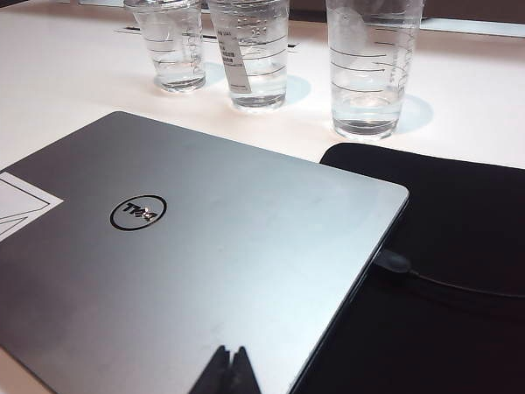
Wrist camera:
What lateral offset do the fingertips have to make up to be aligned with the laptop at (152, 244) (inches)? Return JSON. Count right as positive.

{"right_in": -2.8}

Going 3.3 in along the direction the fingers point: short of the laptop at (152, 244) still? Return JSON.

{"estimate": true}

